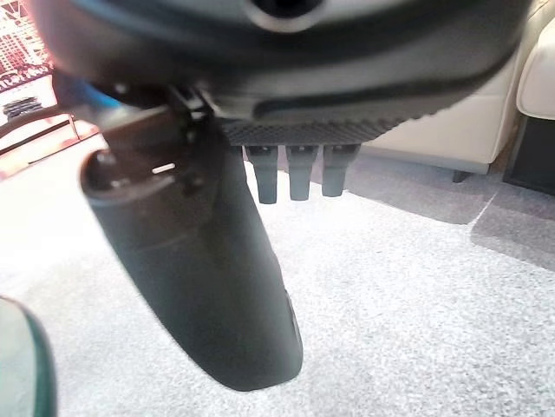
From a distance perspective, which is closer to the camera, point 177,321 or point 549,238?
point 177,321

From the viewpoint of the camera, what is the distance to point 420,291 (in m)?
0.474

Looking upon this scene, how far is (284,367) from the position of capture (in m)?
0.101

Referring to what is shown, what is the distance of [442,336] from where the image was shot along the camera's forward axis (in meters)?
0.407

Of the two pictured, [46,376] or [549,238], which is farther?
[549,238]

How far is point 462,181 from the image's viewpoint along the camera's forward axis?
0.679 m

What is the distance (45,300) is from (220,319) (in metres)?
1.024

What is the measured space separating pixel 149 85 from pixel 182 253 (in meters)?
0.038

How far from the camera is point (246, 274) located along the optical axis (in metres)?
0.079

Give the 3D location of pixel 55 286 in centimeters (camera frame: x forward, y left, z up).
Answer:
(83.8, 71.3, -22.8)

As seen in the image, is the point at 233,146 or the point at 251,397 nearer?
the point at 233,146

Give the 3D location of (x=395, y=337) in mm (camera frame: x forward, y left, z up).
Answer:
(425, -193, -198)

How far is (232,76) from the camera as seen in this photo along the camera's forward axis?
5.0cm

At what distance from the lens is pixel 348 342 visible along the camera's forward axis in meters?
0.441

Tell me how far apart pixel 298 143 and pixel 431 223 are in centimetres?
61.6

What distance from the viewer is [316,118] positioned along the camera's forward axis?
0.060m

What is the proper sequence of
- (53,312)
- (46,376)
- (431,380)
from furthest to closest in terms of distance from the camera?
(53,312) > (431,380) > (46,376)

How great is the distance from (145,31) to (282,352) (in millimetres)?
101

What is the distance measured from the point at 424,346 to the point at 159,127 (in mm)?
482

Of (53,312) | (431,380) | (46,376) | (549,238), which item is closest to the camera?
(46,376)

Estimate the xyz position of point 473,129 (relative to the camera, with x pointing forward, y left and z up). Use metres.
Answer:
(0.502, -0.375, 0.164)

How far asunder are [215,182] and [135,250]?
0.025 meters

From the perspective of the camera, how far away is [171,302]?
72 mm
